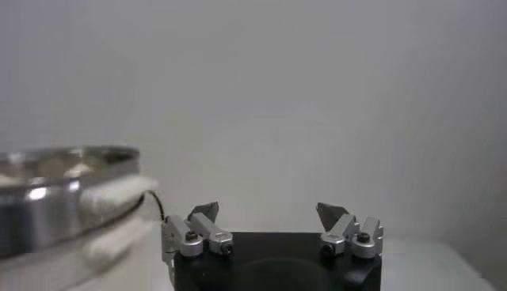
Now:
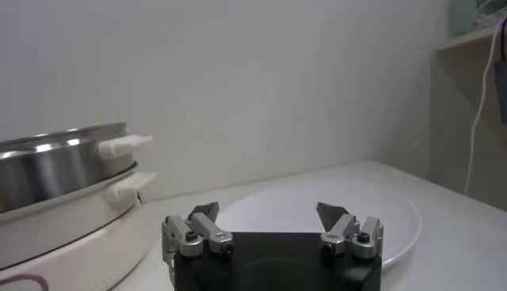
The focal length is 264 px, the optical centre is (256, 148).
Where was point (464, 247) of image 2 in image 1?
out of view
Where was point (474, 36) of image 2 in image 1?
out of view
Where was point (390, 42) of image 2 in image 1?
out of view
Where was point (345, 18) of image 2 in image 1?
[459, 68]
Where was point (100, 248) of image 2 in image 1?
out of view
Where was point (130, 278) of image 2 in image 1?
out of view
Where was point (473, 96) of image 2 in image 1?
out of view
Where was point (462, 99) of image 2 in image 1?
out of view
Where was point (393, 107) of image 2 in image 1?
out of view
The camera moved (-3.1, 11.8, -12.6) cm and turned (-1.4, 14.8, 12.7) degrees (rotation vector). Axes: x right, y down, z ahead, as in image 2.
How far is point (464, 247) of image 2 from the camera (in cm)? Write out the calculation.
Same point in image 1: out of view, so can't triangulate
Depth ≈ 34.4 cm
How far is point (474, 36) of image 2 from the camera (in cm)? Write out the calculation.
Same point in image 1: out of view, so can't triangulate
Depth ≈ 72.6 cm
